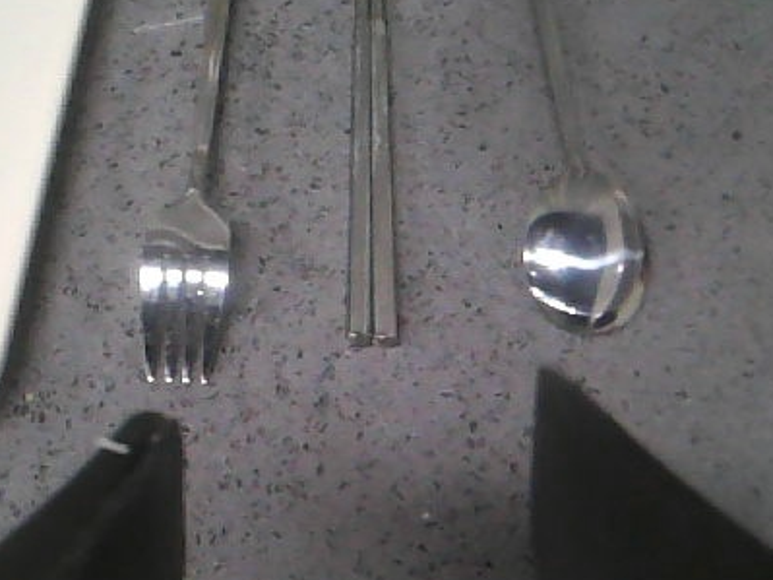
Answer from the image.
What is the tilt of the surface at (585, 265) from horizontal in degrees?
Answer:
1
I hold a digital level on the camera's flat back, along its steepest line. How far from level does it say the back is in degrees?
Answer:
25
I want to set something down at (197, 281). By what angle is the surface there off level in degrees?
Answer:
14
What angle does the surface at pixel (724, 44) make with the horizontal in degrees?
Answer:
0
